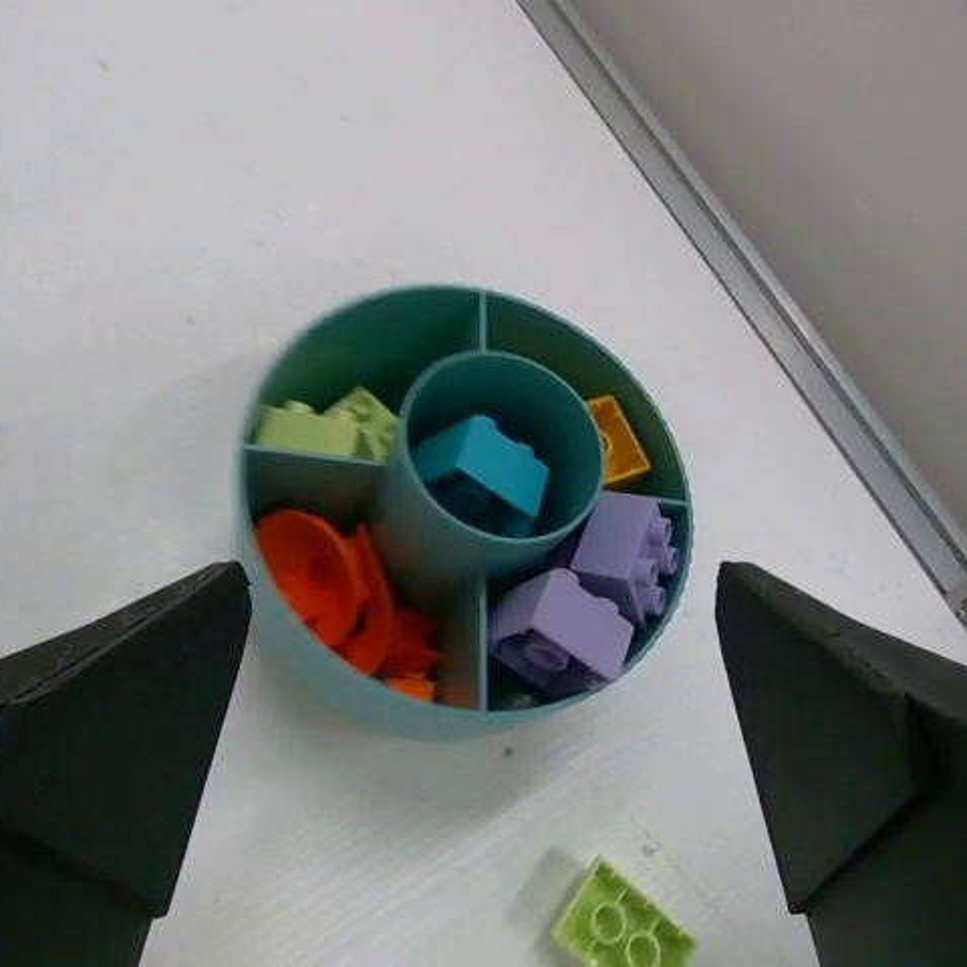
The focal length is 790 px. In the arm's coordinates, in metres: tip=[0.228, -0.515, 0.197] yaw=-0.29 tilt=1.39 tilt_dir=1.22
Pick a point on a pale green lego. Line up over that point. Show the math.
Pale green lego: pixel (611, 925)
Where the gripper would land: (376, 703)
Error right in the picture ≈ 0.100 m
Error up in the picture ≈ -0.061 m
Picture right, in the arm's axes = (cos(yaw), sin(yaw)) = (cos(-0.29), sin(-0.29)) = (0.958, -0.286)
Picture up, in the arm's axes = (-sin(yaw), cos(yaw)) = (0.286, 0.958)
Move = error right × picture right + error up × picture up = 0.100 × (0.958, -0.286) + (-0.061) × (0.286, 0.958) = (0.078, -0.087) m
Goal = tip + move = (0.228, -0.515) + (0.078, -0.087) = (0.306, -0.602) m
Length of the move = √(0.078² + (-0.087)²) = 0.117 m
Already lined up (within 0.02 m)? 0.117 ≥ 0.02, so no
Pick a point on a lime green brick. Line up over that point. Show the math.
Lime green brick: pixel (289, 428)
Where the gripper would land: (376, 703)
Error right in the picture ≈ -0.037 m
Error up in the picture ≈ 0.082 m
Picture right, in the arm's axes = (cos(yaw), sin(yaw)) = (cos(-0.29), sin(-0.29)) = (0.958, -0.286)
Picture up, in the arm's axes = (-sin(yaw), cos(yaw)) = (0.286, 0.958)
Move = error right × picture right + error up × picture up = -0.037 × (0.958, -0.286) + 0.082 × (0.286, 0.958) = (-0.012, 0.089) m
Goal = tip + move = (0.228, -0.515) + (-0.012, 0.089) = (0.216, -0.426) m
Length of the move = √((-0.012)² + 0.089²) = 0.090 m
Already lined up (within 0.02 m)? 0.090 ≥ 0.02, so no
